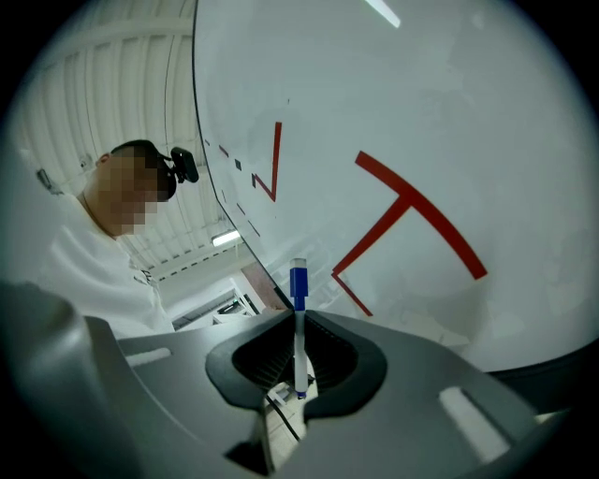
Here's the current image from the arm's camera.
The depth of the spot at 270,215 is 25.9 cm.
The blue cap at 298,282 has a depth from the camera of 12.0 cm.
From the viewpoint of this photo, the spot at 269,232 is 30.4 cm away.
